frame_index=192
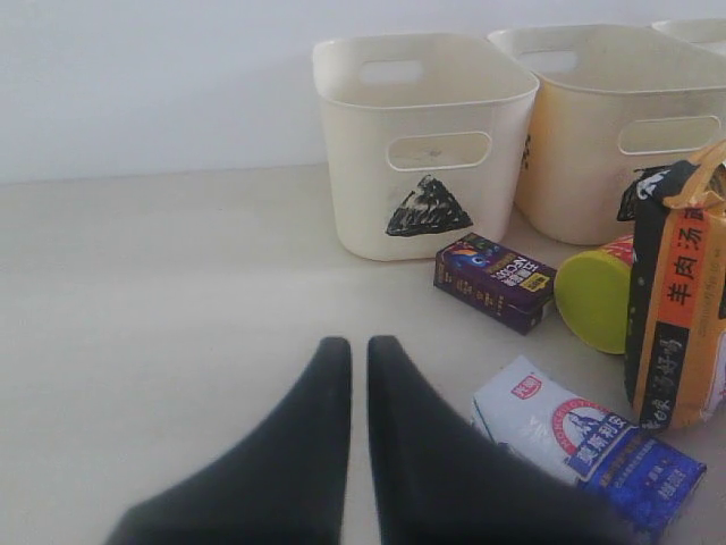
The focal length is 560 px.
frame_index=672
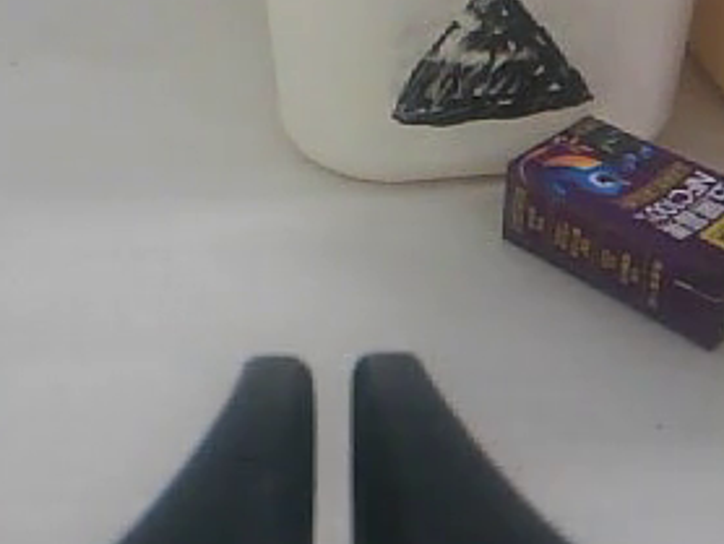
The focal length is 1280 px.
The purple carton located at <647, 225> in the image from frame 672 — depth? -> Approximately 40.4 centimeters
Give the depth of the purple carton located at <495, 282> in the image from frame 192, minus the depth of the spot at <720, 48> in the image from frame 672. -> -11.1 centimeters
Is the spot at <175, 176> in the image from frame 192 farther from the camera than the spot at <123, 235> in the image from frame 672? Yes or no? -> Yes
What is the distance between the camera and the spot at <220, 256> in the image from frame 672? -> Approximately 45.1 centimeters
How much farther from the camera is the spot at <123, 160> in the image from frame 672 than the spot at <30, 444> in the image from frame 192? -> 17.4 centimeters
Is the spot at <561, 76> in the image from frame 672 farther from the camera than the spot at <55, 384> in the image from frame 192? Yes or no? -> Yes
